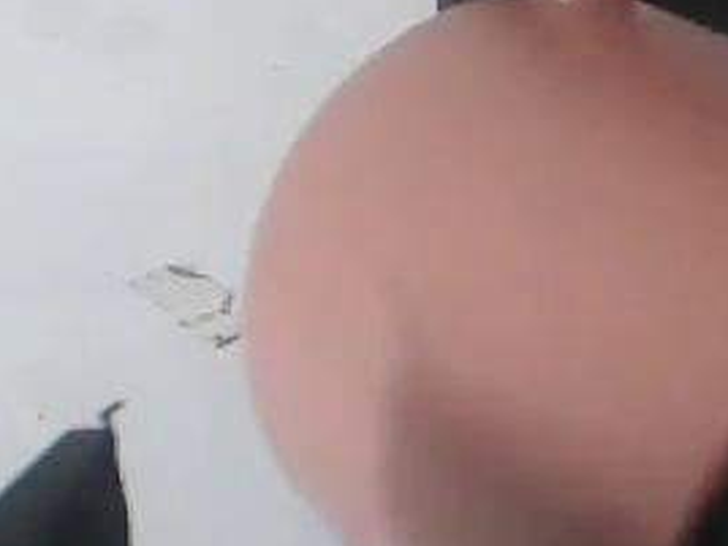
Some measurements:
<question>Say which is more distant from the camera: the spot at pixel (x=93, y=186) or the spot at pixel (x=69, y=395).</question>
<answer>the spot at pixel (x=93, y=186)</answer>
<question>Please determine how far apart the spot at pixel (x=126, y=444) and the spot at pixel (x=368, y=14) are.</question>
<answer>9.4 inches</answer>
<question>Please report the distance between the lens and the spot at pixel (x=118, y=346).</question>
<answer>18.5 inches</answer>
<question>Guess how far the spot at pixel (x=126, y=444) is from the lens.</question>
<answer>17.3 inches</answer>
